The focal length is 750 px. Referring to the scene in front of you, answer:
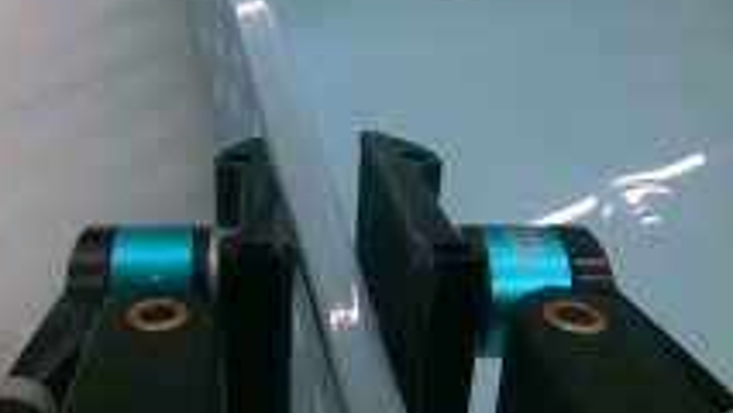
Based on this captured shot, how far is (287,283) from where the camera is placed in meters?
0.08

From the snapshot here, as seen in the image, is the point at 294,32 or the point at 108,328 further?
the point at 294,32

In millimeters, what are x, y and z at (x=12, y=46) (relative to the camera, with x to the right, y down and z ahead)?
(-92, -41, 181)

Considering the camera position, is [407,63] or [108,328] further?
[407,63]

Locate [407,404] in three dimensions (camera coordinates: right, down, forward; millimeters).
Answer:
(4, 23, 87)

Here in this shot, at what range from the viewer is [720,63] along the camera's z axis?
23.8 cm

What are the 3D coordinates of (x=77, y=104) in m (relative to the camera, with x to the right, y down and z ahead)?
(-0.072, -0.025, 0.177)

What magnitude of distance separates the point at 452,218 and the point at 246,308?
4.49 inches

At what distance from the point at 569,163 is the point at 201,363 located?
0.16 metres

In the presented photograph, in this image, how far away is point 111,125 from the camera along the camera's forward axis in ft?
0.58

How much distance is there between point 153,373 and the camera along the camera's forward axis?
62 millimetres

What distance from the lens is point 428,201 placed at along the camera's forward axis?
0.09 metres

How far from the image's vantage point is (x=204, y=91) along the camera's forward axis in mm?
187

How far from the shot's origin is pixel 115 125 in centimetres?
17.7

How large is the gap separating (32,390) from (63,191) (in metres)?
0.11

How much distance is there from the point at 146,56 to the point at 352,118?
5.7cm

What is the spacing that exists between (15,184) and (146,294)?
0.11 metres

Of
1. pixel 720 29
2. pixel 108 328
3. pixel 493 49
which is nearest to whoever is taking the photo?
pixel 108 328

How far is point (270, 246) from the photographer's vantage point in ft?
0.27

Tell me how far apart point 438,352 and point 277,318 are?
1.8 cm

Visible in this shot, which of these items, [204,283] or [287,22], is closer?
[204,283]

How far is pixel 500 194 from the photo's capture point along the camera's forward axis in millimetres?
198

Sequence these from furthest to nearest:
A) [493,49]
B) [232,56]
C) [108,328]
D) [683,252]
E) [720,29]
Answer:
[720,29] > [493,49] > [683,252] > [232,56] > [108,328]
